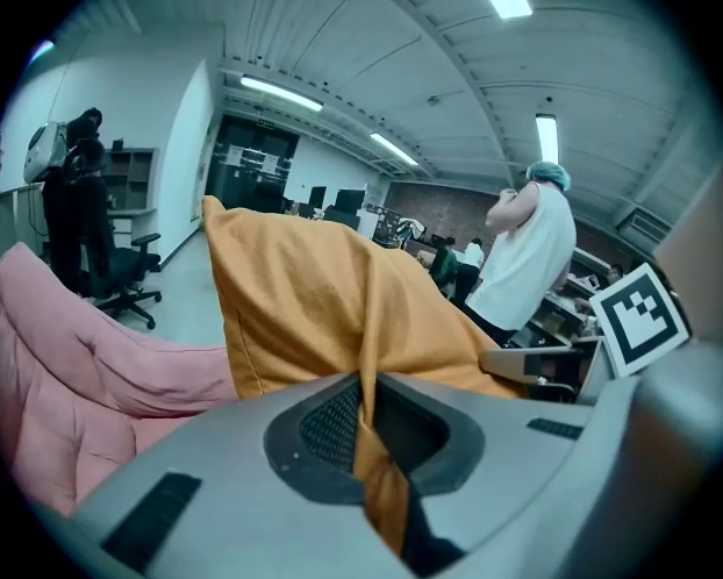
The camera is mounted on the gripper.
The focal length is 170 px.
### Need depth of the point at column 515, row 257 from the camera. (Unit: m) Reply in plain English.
The distance from the camera to the point at column 515, row 257 comes out to 0.63 m.

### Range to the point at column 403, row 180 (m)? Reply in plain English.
The camera is separated from the point at column 403, row 180 by 4.44 m.

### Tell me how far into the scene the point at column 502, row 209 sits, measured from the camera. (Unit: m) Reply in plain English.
The z-distance from the camera to the point at column 502, row 209 is 0.63 m.

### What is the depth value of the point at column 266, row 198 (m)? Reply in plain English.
The z-distance from the camera to the point at column 266, row 198 is 1.64 m.

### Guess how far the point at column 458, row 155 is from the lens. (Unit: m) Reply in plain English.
The depth at the point at column 458, row 155 is 2.61 m.

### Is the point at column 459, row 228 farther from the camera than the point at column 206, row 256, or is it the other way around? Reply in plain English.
Of the two, the point at column 459, row 228 and the point at column 206, row 256, the farther is the point at column 459, row 228.

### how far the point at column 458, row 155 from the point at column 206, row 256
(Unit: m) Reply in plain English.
The distance from the point at column 458, row 155 to the point at column 206, row 256 is 4.53 m.

